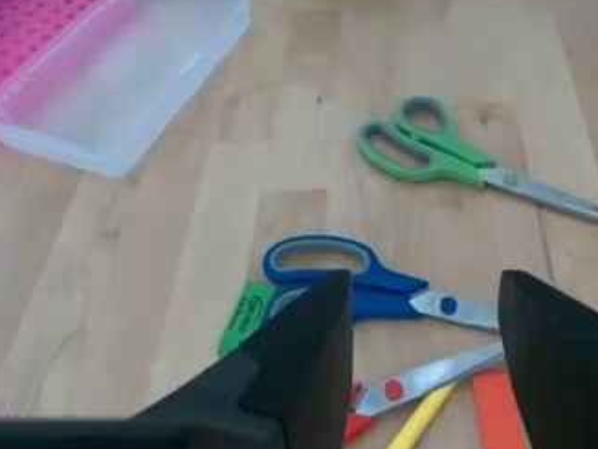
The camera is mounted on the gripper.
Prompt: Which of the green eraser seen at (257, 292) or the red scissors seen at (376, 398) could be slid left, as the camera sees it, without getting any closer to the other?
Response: the green eraser

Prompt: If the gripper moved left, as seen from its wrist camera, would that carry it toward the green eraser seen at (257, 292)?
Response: yes

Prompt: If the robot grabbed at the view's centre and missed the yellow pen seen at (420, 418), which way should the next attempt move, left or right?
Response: right

